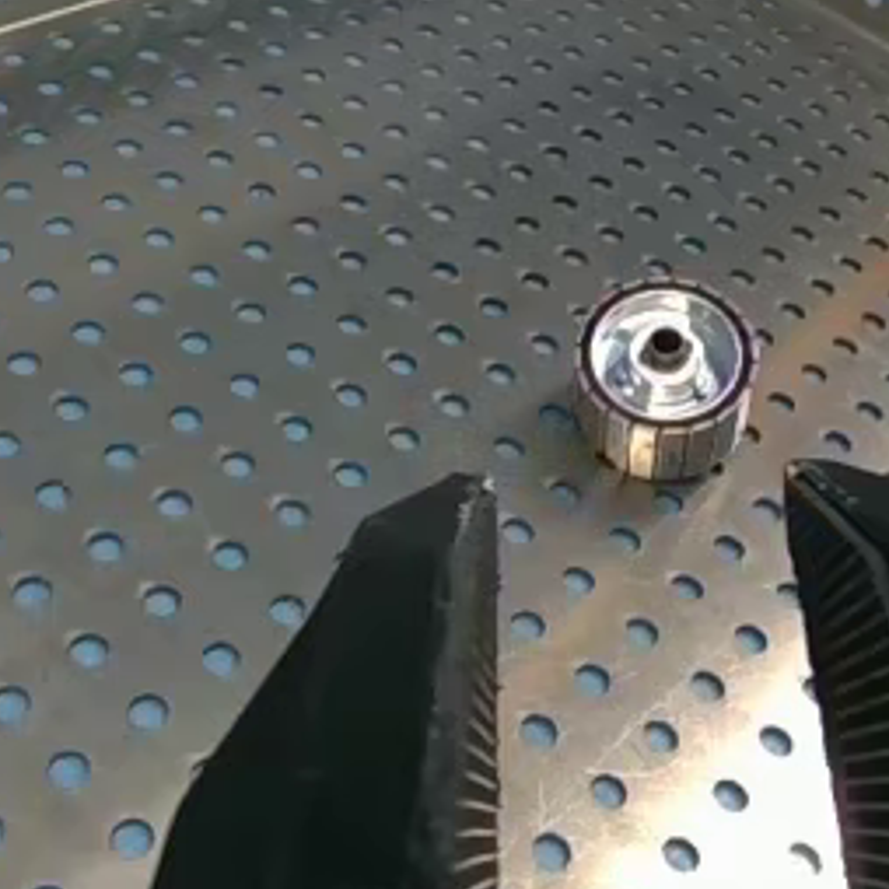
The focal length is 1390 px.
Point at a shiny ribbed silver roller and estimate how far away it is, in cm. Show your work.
Pixel: (663, 379)
Edges: (642, 478), (681, 282)
Size in the image = √((681 - 642)² + (478 - 282)²) = 200 px
True size ≈ 4.3 cm
Distance = focal length × true size / size in the image = 1390 × 4.3 / 200 = 29.9 cm
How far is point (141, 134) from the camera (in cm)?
32.9
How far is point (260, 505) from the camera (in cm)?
25.6
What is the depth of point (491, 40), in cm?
39.9
